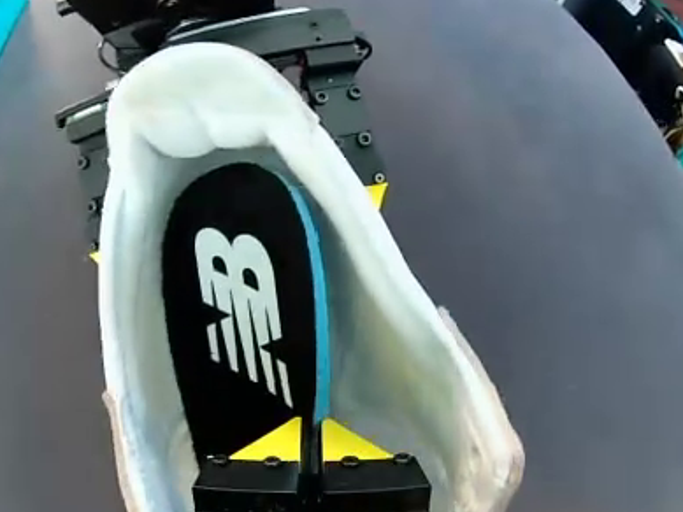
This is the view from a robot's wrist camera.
Q1. In the actual world, the point at 313,79 is how far from the black insole at 237,314? Reply in plain English.
A1. In the real scene, the point at 313,79 and the black insole at 237,314 are separated by 9.4 cm, point to point.

Q2. Need depth of the black insole at 237,314 from the camera. Reply in plain English.
A2. The black insole at 237,314 lies at roughly 11.6 cm from the camera.

Q3. Tell which is farther away: the point at 506,295 or the point at 313,79. Reply in plain English.
A3. Of the point at 506,295 and the point at 313,79, the more distant from the viewpoint is the point at 506,295.

Q4. From where this photo was taken, how far away is the point at 23,151? Reply in plain English.
A4. The z-distance from the camera to the point at 23,151 is 18.9 cm.

